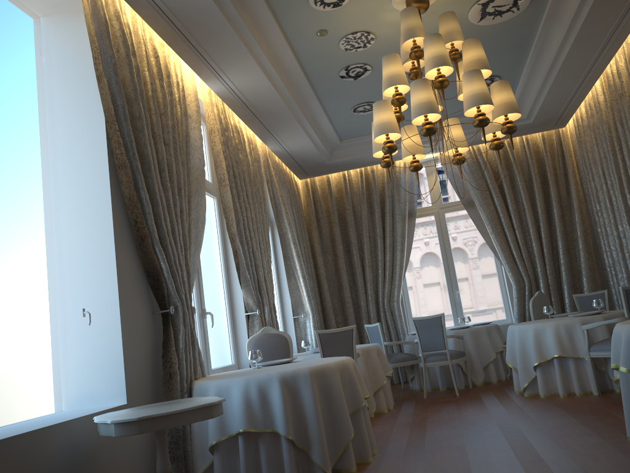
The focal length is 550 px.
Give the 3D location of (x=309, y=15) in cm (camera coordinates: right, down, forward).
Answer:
(-5, -231, 569)

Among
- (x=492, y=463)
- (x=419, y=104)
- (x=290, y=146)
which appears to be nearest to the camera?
(x=492, y=463)

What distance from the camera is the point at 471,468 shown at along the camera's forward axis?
383cm

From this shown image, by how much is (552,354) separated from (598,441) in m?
2.22

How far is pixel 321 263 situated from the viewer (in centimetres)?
1033

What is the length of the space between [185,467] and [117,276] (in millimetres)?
1569

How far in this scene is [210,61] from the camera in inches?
229

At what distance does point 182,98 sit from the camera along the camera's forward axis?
5.84 meters

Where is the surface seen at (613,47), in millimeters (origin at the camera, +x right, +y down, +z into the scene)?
(3763, -2376, 6873)

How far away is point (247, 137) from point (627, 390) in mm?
5725

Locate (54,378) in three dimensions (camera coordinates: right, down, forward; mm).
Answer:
(-1995, 1086, 4177)

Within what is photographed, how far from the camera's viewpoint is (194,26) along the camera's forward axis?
16.9ft

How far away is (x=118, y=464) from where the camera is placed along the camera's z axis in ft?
12.4

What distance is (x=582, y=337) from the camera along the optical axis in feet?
19.9

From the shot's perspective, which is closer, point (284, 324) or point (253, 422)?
point (253, 422)

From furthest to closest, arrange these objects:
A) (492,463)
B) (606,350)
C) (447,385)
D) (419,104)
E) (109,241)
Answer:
1. (447,385)
2. (606,350)
3. (419,104)
4. (109,241)
5. (492,463)

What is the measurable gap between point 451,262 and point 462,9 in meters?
5.31

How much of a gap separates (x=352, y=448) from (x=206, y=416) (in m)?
1.51

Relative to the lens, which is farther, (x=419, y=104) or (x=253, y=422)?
(x=419, y=104)

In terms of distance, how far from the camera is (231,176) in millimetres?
6813

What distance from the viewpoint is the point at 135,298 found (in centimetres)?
439

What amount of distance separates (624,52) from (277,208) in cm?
537

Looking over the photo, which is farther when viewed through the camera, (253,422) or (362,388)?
(362,388)
